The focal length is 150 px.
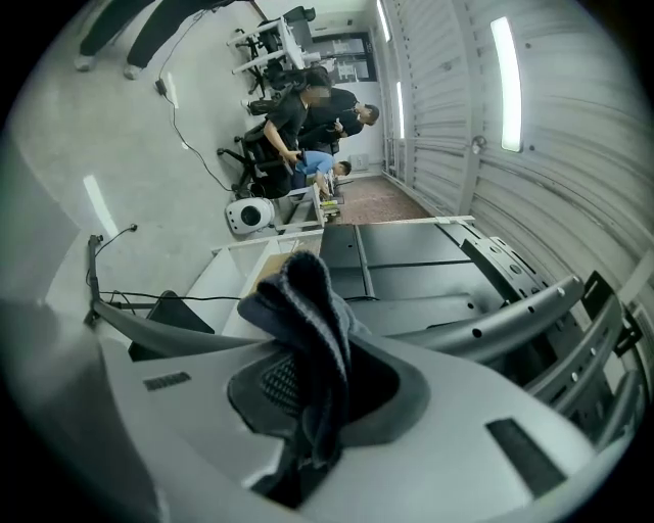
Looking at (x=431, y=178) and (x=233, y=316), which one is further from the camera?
(x=431, y=178)

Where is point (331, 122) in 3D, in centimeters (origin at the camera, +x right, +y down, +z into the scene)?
(1.3, -176.3, 164.3)

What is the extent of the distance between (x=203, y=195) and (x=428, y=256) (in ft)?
5.014

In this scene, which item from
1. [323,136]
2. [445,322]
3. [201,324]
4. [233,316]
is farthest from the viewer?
[323,136]

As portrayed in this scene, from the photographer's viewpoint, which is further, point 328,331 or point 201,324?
point 201,324

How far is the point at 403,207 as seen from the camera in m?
2.648

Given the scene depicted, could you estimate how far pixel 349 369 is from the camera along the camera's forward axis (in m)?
0.077

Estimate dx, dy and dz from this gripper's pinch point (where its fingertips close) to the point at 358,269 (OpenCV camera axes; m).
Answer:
(0.067, -0.026, 0.223)

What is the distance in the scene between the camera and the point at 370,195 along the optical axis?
336.1 cm

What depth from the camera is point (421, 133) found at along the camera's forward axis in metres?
2.419

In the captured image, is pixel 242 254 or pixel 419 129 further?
pixel 419 129

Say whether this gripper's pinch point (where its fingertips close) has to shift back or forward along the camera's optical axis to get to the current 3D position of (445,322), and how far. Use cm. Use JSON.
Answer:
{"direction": "forward", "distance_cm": 8.8}

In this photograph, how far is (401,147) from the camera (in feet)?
11.129

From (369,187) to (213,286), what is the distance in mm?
4054

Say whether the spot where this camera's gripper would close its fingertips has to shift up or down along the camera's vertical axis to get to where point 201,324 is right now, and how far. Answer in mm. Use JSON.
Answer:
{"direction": "down", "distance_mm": 164}

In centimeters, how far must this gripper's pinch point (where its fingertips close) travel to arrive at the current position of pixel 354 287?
20.5

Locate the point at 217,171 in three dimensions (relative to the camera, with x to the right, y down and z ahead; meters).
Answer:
(-1.050, -0.793, 1.132)

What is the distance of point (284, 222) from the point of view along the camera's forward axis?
8.877 ft

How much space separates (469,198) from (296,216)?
2871mm

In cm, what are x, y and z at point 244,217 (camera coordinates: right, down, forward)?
(-77.8, -35.9, 127.3)

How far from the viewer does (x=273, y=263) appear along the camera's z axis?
80.8cm

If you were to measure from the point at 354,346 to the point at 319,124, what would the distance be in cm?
241.8

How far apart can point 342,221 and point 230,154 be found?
182.3cm

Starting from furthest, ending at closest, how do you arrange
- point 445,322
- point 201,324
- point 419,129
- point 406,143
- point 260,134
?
point 406,143 > point 419,129 > point 260,134 > point 201,324 > point 445,322

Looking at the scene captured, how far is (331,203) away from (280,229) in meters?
0.919

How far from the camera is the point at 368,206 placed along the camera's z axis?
113.17 inches

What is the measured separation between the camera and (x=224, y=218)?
1247mm
